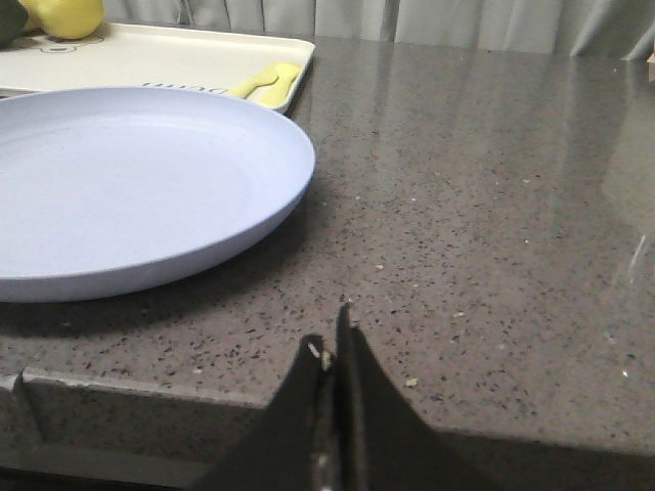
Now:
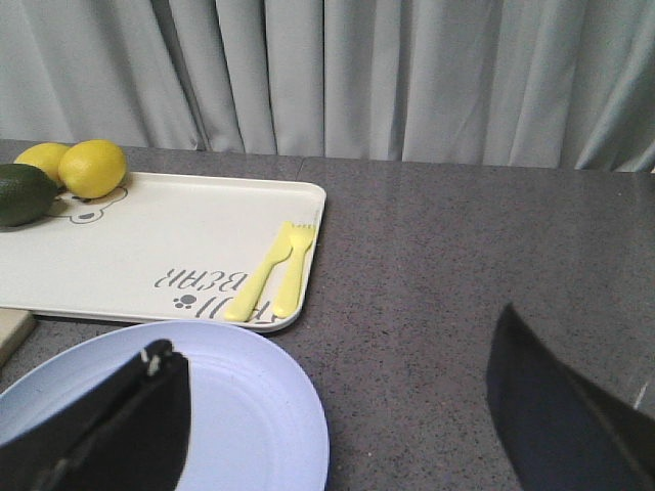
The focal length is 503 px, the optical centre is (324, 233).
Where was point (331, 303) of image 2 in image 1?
[318, 113]
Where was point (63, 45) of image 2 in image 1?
out of view
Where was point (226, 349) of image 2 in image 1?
[205, 118]
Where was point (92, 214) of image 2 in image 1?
[65, 48]
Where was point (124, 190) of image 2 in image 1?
[100, 38]
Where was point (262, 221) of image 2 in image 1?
[247, 63]
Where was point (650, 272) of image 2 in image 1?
[647, 114]
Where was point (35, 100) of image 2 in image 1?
out of view
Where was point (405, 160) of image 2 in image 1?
[398, 41]
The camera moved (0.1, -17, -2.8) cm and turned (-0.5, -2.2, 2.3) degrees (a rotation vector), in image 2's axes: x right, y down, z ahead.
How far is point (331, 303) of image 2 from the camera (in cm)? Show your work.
Same point in image 1: (318, 113)
Lens distortion: small
With the camera's turn undone = (318, 113) rotated by (0.5, 2.2, -2.3) degrees = (332, 108)
Shift in y = 108 − 303 = -195 px
Pixels from centre = 108 − 233 = -125 px
Depth = (focal length × move down − pixels from centre × move ahead) ÷ shift = (503 × (-17) − (-125) × (-2.8)) ÷ (-195) = (-8551 − 350) ÷ (-195) = -8901 ÷ (-195) = 45.6 cm
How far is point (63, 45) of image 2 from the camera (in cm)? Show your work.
Same point in image 1: out of view, so can't triangulate
Depth ≈ 68.9 cm
